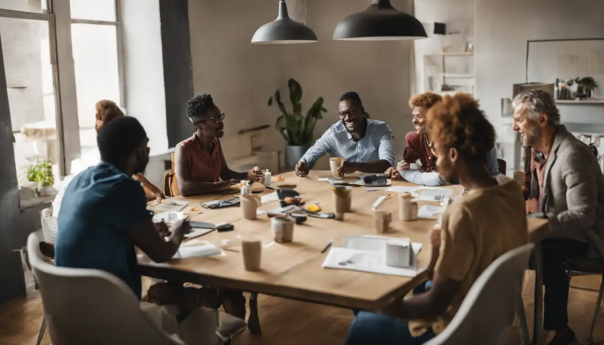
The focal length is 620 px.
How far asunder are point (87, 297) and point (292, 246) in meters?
0.84

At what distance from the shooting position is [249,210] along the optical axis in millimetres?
2895

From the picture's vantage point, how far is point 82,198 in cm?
213

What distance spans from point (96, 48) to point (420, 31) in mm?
2795

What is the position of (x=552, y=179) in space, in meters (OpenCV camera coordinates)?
(1.19, 0.03, 2.95)

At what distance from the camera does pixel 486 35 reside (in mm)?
6738

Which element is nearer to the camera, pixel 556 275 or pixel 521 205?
pixel 521 205

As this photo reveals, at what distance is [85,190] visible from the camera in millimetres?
2150

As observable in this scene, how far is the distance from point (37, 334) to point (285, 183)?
1637 millimetres

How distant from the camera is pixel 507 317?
2.00m

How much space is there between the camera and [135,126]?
231 cm

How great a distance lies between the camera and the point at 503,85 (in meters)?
6.70

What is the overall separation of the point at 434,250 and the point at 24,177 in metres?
3.17

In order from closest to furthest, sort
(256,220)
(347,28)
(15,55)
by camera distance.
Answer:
(256,220)
(347,28)
(15,55)

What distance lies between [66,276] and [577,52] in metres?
5.78

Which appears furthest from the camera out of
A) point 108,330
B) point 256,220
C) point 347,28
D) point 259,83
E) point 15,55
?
point 259,83

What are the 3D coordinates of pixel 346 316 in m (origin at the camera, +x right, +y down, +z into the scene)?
(0.25, 0.82, 3.55)

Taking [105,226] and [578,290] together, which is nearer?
[105,226]

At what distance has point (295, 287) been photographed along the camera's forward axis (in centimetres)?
197

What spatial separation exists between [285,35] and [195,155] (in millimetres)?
950

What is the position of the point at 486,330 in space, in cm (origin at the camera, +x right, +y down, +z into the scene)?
(55, 47, 185)

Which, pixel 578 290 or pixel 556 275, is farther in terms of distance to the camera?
pixel 578 290

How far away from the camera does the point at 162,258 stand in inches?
87.2
